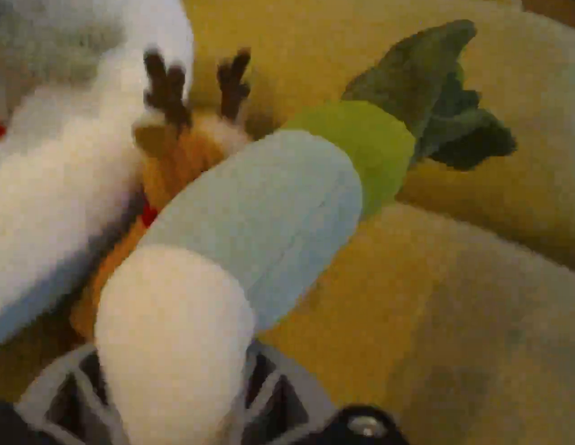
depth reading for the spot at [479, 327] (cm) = 29.6
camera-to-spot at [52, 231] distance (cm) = 21.1
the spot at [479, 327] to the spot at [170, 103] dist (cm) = 23.5
